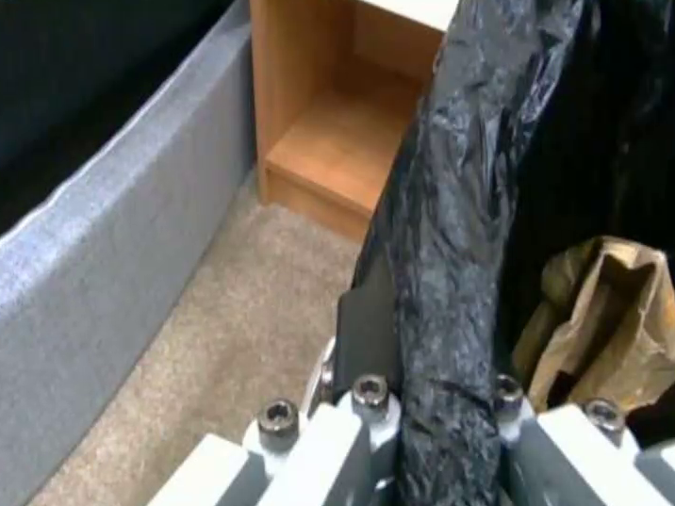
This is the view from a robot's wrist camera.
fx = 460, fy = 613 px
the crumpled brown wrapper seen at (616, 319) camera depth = 20.5 cm
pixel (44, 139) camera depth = 43.0 cm
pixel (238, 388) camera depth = 55.4 cm
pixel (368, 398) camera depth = 9.3 cm
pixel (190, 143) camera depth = 56.3 cm
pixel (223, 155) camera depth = 65.2 cm
